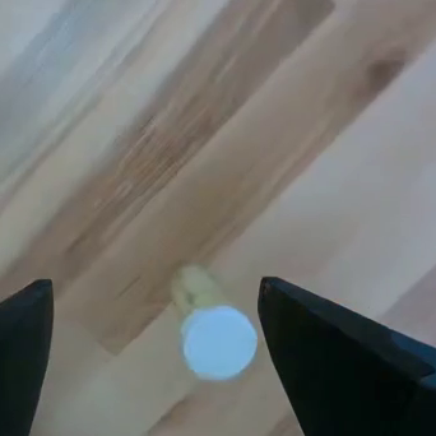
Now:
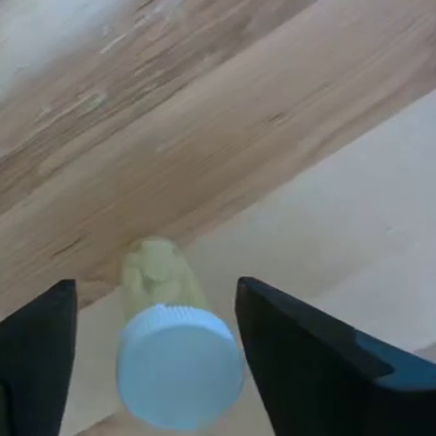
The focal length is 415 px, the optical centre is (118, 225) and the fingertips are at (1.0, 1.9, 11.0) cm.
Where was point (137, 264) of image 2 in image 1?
[180, 285]
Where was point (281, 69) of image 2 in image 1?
[241, 140]
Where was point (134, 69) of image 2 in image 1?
[148, 163]
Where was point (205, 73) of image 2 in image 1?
[195, 153]
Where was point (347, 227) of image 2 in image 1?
[316, 228]
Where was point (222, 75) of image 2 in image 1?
[205, 152]
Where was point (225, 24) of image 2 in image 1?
[198, 123]
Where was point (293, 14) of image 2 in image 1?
[240, 107]
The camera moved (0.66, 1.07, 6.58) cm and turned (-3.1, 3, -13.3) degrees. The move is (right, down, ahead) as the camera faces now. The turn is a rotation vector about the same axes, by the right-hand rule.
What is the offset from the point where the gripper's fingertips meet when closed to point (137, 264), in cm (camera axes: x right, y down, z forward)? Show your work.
In image 1: (180, 285)
Lens distortion: small
With the camera's turn undone = (180, 285) rotated by (3.1, -3, 13.3) degrees = (145, 272)
Parallax in x = 145 - 137 = 8 px, too small to triangulate
Depth by eye ≈ 13.0 cm
Right of the camera = (x - centre x) × depth / focal length = (137 - 118) × 13.0 / 415 = 0.6 cm
Down from the camera = (y - centre y) × depth / focal length = (264 - 225) × 13.0 / 415 = 1.2 cm
Offset = (right, down, depth) - fingertips = (0.6, 1.2, 13.0) - (1.0, 1.9, 11.0) = (-0.4, -0.7, 2.0) cm
Between the fingers? no
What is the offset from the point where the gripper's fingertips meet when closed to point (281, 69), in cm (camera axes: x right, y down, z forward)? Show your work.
In image 1: (241, 140)
Lens distortion: small
With the camera's turn undone = (241, 140) rotated by (3.1, -3, 13.3) degrees = (238, 146)
Parallax in y = 146 - 69 = 77 px
Pixels from centre = 146 - 225 = -79 px
Depth = (focal length × move down - pixels from centre × move ahead) / parallax = (415 × 1.07 - (-79) × 6.58) / 77 = (444.05 - (-519.82)) / 77 = 963.87 / 77 = 12.5 cm
Right of the camera = (x - centre x) × depth / focal length = (281 - 118) × 12.5 / 415 = 4.9 cm
Down from the camera = (y - centre y) × depth / focal length = (69 - 225) × 12.5 / 415 = -4.7 cm
Offset = (right, down, depth) - fingertips = (4.9, -4.7, 12.5) - (1.0, 1.9, 11.0) = (3.9, -6.6, 1.5) cm
Between the fingers? no
